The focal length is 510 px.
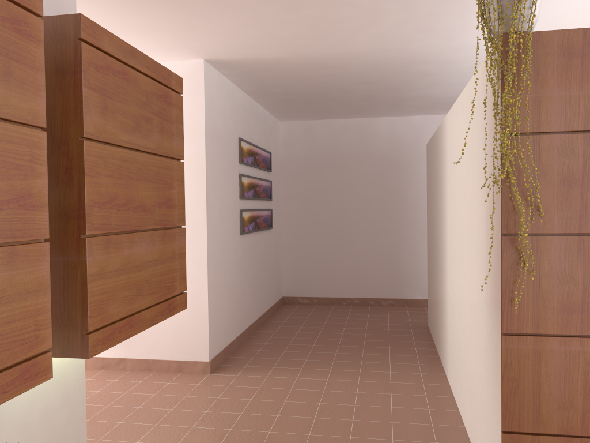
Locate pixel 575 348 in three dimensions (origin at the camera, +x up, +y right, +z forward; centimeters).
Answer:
(-50, 111, 201)

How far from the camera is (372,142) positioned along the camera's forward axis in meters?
6.78

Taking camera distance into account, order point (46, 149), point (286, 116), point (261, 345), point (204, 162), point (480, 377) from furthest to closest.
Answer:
1. point (286, 116)
2. point (261, 345)
3. point (204, 162)
4. point (480, 377)
5. point (46, 149)

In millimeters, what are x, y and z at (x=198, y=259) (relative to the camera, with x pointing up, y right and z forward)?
(-301, -771, 4081)

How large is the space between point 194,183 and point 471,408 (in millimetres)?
2551

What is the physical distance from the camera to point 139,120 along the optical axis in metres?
2.18

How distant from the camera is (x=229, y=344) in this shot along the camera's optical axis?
15.1ft

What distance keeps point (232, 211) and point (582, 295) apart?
3.26m

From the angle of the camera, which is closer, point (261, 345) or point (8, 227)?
point (8, 227)

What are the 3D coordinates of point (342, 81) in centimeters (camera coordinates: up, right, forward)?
(131, 44, 478)

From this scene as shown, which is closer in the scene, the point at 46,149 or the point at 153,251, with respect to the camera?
the point at 46,149

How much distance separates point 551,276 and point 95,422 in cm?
274

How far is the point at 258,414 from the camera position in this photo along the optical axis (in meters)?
3.27

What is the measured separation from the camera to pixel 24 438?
1997 millimetres

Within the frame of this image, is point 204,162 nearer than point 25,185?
No

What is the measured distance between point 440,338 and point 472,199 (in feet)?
6.60

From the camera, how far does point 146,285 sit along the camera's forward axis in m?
2.22

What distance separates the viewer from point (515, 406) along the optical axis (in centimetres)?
206

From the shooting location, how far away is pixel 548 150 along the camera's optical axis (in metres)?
2.01

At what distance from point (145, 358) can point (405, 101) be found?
3840 millimetres

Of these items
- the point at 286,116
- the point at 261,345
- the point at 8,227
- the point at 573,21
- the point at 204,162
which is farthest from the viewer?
the point at 286,116

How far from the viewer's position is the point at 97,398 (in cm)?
358

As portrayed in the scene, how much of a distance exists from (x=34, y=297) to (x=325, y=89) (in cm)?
405
